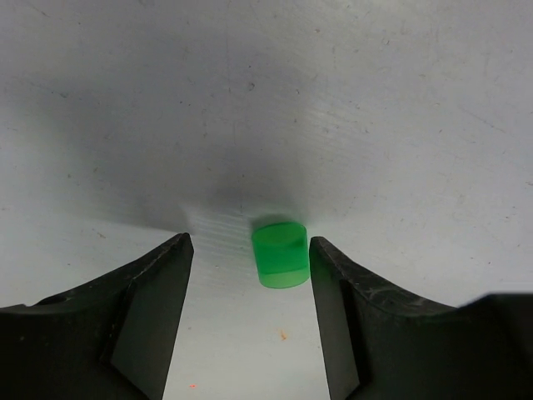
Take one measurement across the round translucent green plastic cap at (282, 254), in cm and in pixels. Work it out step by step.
Physical span ≈ 3.3 cm
Endpoints: (277, 223), (287, 286)
Apparent span = sqrt((287 - 277)^2 + (286 - 223)^2) = 64 px
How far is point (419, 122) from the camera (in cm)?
13.0
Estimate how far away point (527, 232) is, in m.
0.177
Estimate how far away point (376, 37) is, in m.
0.109
